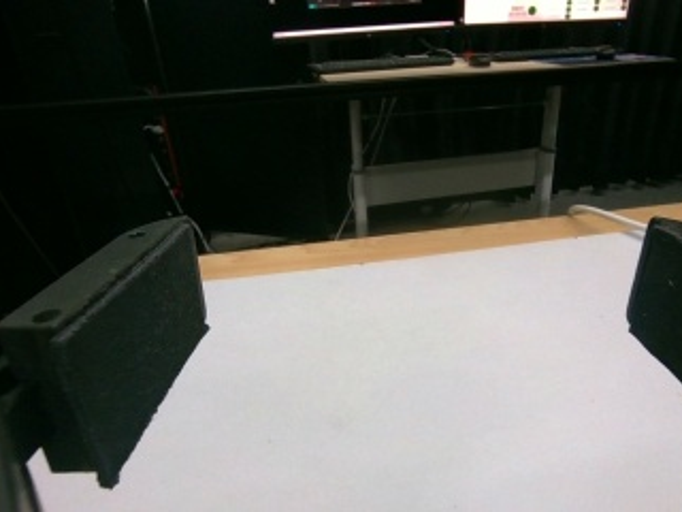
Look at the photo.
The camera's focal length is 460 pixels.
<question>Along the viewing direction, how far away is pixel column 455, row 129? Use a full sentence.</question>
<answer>From where the picture was taken, pixel column 455, row 129 is about 214 cm away.</answer>
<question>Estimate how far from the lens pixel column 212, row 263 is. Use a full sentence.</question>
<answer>In this image, the depth of pixel column 212, row 263 is roughly 46 cm.</answer>
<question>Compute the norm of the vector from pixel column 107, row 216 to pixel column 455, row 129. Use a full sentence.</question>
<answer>As the crow flies, pixel column 107, row 216 to pixel column 455, row 129 is 151 cm.</answer>
